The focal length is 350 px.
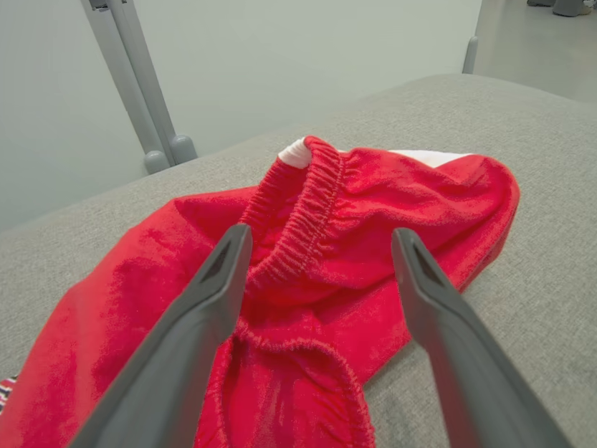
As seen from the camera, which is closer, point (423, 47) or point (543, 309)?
point (543, 309)

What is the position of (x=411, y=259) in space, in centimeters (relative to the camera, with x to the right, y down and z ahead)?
(2.8, 0.9, 8.5)

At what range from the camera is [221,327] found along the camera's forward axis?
79 millimetres

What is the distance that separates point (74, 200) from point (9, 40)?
237mm

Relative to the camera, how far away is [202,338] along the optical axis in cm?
7.1

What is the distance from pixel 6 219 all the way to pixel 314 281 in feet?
1.94

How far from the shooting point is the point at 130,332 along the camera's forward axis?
120mm

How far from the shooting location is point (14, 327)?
0.21m

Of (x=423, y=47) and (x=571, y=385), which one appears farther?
(x=423, y=47)

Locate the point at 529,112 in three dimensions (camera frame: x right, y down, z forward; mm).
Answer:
(249, -121, 363)

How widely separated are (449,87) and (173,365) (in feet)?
1.57

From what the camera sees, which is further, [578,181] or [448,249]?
[578,181]

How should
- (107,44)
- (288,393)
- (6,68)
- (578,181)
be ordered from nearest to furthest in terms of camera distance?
(288,393) → (578,181) → (6,68) → (107,44)

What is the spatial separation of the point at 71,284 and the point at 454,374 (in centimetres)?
24.2

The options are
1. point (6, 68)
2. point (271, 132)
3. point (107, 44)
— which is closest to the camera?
point (271, 132)

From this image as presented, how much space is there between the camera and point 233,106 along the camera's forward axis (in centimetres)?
67.2

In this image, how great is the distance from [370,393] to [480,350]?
0.379 ft

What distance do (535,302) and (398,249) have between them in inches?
5.87

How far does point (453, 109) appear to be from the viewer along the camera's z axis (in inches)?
14.96

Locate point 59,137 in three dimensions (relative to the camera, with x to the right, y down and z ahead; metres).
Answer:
(-0.350, -0.127, 0.515)

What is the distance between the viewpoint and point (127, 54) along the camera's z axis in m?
0.53

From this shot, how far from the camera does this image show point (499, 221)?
15.6 cm

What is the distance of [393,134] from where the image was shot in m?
0.34
